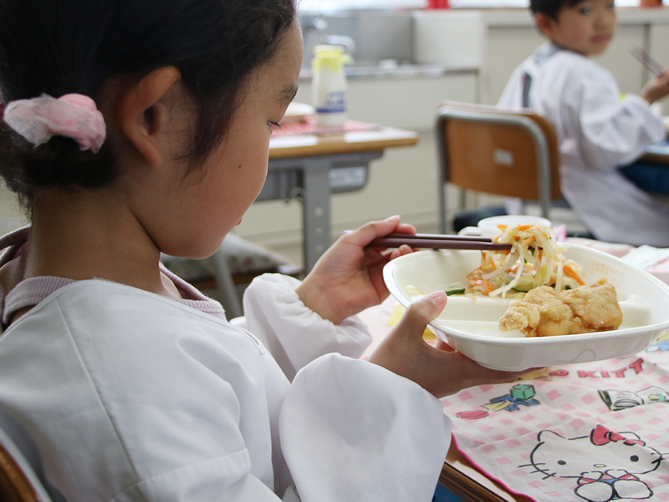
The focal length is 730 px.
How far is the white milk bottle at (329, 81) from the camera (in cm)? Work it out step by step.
Opposite edges: (332, 44), (328, 127)
Physical span ≈ 26.1 cm
Span in the image = sqrt((332 - 328)^2 + (127 - 44)^2) = 83 px
Distance = focal length * physical span / span in the image = 730 * 26.1 / 83 = 229.6 cm
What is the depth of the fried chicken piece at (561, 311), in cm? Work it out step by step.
Opposite edges: (499, 321), (620, 308)
Physical span ≈ 10.9 cm
Span in the image = sqrt((620 - 499)^2 + (321 - 308)^2) = 122 px
Distance = focal length * physical span / span in the image = 730 * 10.9 / 122 = 65.2 cm
